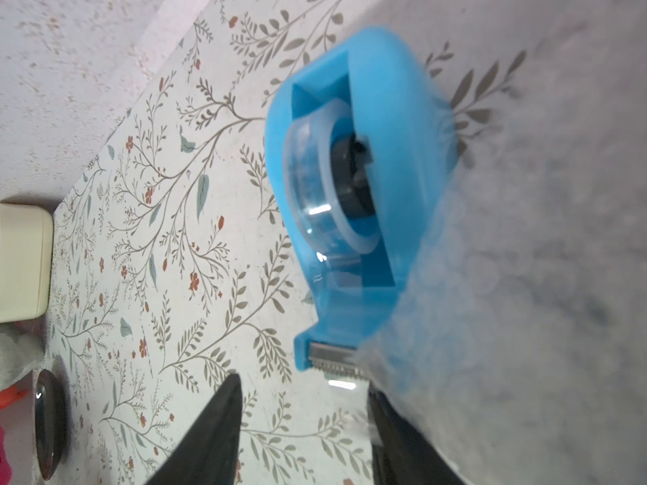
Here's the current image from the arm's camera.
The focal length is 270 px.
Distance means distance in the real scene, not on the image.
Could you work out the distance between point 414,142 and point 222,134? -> Roughly 15.0 centimetres in a straight line.
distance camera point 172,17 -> Roughly 23.3 centimetres from the viewpoint.
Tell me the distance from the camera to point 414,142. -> Its depth is about 6.9 centimetres.
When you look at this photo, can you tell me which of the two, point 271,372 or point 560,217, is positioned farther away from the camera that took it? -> Point 271,372 is more distant.
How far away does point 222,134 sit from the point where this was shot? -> Somewhere near 17.9 centimetres.
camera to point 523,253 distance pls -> Looks like 8.9 centimetres.
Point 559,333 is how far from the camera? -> It's roughly 8.4 centimetres from the lens.
